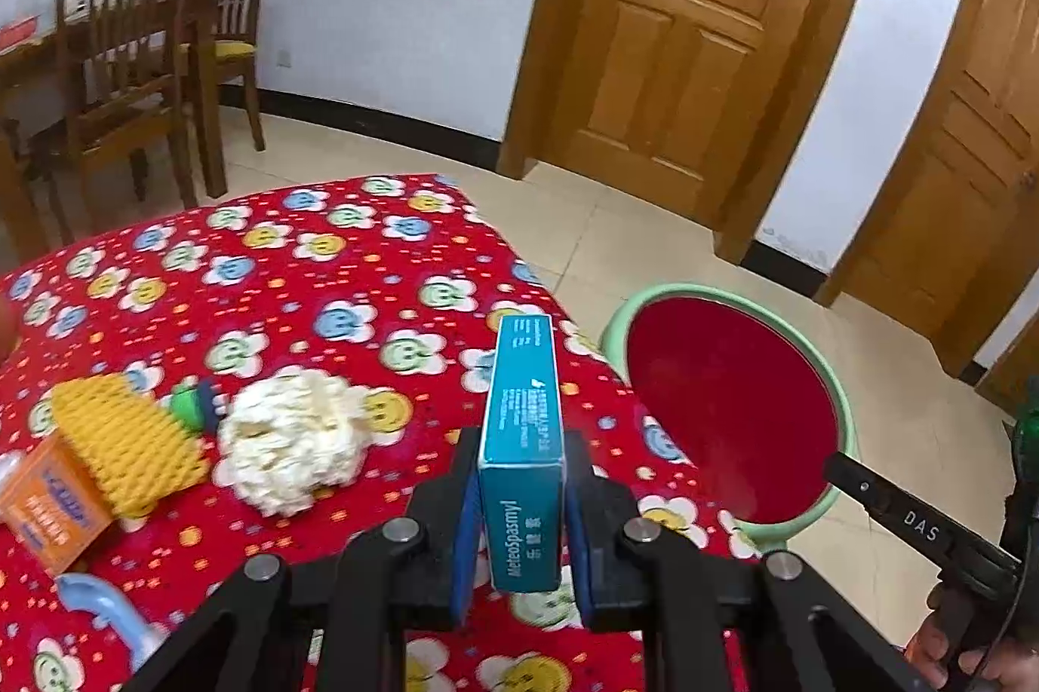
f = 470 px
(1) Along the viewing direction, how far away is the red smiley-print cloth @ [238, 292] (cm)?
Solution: approximately 27.1 centimeters
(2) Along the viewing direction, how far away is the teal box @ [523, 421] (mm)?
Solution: approximately 107 millimeters
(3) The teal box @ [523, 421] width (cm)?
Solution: approximately 1.8 centimeters
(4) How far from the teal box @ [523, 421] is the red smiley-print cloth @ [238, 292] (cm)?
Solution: approximately 26.0 centimeters
